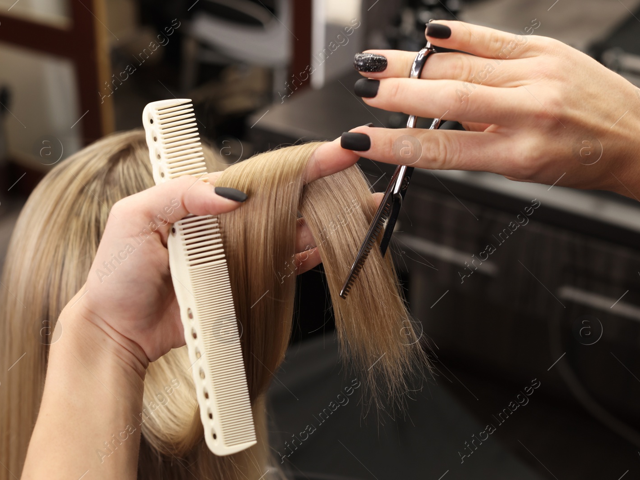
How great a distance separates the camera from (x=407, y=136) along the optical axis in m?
0.53

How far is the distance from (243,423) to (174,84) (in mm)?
3074

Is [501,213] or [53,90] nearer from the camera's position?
[501,213]

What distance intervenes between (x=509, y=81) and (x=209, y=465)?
2.12 ft

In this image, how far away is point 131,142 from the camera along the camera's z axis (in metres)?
0.89

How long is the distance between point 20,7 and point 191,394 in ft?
7.42

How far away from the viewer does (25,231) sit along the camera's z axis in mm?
858

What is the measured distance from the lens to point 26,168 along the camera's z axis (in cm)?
282

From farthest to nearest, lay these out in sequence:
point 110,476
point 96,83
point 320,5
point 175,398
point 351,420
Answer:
point 96,83 → point 320,5 → point 351,420 → point 175,398 → point 110,476

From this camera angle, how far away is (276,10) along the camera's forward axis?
284 cm

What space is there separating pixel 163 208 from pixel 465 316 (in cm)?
158

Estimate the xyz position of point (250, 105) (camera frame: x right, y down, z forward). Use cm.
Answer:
(-37, -71, 308)

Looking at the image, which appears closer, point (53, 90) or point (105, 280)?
point (105, 280)

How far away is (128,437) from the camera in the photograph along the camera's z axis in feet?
2.17

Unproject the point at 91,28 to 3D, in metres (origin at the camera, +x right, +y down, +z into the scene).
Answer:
(-0.92, -0.86, 2.34)

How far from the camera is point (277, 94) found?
113 inches

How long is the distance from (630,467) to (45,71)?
2.77 meters

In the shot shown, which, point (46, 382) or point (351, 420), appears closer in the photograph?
point (46, 382)

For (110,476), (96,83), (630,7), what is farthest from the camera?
(96,83)

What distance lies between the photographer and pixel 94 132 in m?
2.62

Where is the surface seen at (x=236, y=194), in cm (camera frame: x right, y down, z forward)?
(-8, -5, 59)

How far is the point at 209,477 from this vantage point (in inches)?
32.7

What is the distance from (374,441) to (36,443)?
77cm
